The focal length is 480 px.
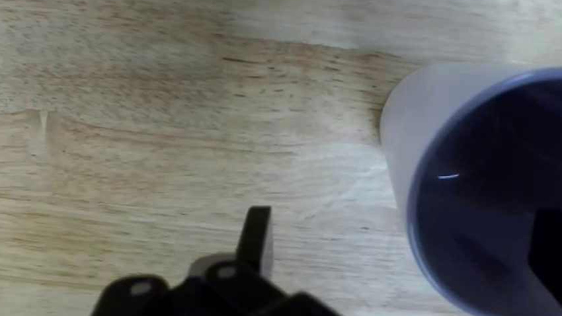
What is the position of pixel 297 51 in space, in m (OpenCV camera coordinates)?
(0.009, -0.057, 0.260)

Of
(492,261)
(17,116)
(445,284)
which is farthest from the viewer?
(17,116)

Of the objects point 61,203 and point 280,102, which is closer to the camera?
point 280,102

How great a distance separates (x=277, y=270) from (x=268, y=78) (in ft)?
0.379

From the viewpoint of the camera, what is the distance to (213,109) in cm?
27.1

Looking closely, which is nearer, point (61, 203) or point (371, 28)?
point (371, 28)

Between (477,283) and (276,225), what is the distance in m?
0.141

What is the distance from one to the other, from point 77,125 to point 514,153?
0.236 metres

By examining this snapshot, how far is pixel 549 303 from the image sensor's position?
0.505ft

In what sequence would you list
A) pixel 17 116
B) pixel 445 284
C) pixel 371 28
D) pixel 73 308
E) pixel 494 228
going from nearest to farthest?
pixel 445 284, pixel 494 228, pixel 371 28, pixel 17 116, pixel 73 308

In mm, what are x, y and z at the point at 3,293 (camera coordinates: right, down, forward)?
(-172, 84, 312)

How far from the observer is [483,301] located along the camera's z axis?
0.156 meters

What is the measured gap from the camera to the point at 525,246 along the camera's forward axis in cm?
19.0

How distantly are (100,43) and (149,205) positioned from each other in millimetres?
94

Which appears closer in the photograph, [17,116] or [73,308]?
[17,116]

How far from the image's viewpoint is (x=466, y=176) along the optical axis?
0.260 meters

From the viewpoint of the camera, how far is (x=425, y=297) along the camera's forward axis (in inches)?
11.54

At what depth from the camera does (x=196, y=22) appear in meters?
0.260

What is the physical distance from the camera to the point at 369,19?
253 mm

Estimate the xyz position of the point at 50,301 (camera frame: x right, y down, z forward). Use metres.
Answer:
(-0.143, 0.090, 0.312)

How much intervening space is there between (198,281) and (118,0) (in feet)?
0.633

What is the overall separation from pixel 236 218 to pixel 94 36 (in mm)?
125

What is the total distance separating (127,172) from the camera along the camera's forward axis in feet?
0.936
